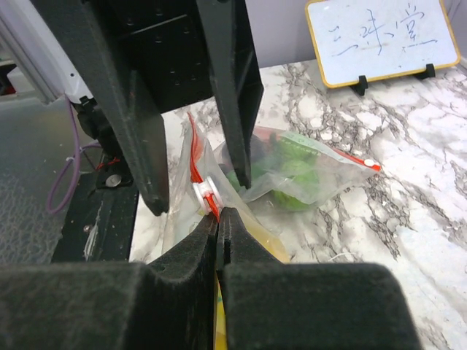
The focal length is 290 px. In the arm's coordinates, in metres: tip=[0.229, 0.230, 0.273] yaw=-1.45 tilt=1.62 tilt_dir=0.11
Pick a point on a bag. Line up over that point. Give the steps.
Bag: pixel (297, 170)
Spot straight below the gripper: (252, 337)
Error right in the image ≈ 0.081 m
Error up in the image ≈ 0.194 m
Image right, in the arm's axes = (cos(yaw), sin(yaw)) = (cos(-1.45), sin(-1.45)) = (0.121, -0.993)
Image up, in the arm's axes = (-sin(yaw), cos(yaw)) = (0.993, 0.121)
Move = error right × image right + error up × image up = 0.081 × (0.121, -0.993) + 0.194 × (0.993, 0.121) = (0.202, -0.057) m
Target = tip + move = (0.229, 0.230) + (0.202, -0.057) = (0.431, 0.173) m
Distance to move = √(0.202² + (-0.057)²) = 0.210 m
Already lined up (within 0.02 m)? 0.210 ≥ 0.02, so no
